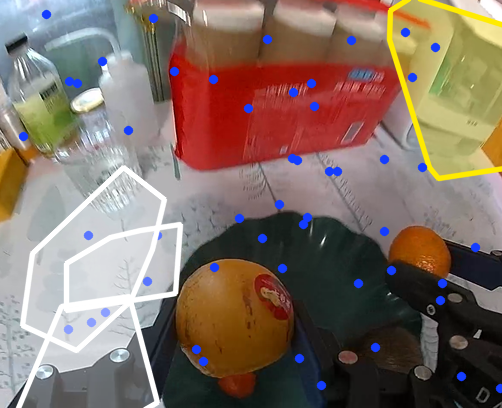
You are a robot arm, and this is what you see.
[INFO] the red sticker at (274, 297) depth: 0.099 metres
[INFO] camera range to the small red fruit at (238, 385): 0.159 metres
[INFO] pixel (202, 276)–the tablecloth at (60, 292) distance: 0.208 metres
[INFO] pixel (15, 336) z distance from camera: 0.166 metres
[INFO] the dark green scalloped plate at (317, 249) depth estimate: 0.245 metres
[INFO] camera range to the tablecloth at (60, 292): 0.205 metres
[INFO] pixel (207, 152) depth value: 0.277 metres
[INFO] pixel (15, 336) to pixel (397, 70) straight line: 0.509 metres
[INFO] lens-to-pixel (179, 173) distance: 0.306 metres
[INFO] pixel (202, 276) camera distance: 0.103 metres
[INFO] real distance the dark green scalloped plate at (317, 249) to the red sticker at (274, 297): 0.157 metres
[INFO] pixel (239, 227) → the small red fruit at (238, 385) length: 0.135 metres
